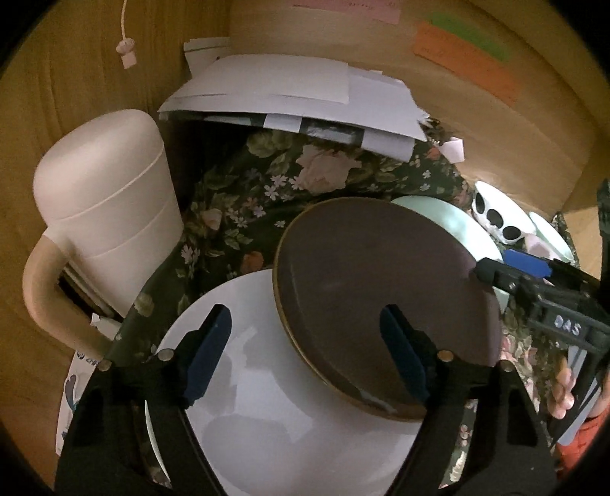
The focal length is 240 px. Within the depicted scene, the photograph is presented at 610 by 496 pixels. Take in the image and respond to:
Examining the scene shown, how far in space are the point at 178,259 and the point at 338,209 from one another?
13.5cm

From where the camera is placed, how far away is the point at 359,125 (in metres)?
0.14

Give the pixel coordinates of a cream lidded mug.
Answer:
(103, 214)

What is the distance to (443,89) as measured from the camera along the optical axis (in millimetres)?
246

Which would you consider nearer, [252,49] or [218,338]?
[218,338]

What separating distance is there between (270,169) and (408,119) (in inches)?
5.09

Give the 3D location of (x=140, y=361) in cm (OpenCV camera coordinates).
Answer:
(-9.2, 6.5, 9.5)

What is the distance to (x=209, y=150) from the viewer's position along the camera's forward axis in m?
0.20

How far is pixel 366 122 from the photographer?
0.449ft

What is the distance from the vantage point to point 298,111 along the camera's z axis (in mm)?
139

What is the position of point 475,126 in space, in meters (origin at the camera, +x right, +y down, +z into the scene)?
(0.282, -0.197, 0.273)

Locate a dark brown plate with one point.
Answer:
(378, 290)

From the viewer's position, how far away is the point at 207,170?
0.672ft

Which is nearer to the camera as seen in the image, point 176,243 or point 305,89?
point 176,243

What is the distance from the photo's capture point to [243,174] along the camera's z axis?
0.21 m

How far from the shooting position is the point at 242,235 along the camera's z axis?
0.22 m

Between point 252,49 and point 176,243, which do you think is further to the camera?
point 252,49

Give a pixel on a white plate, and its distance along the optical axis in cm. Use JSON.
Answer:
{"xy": [275, 412], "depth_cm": 11.7}

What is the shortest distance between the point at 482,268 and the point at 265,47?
14.52 inches

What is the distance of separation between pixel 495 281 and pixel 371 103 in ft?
0.55
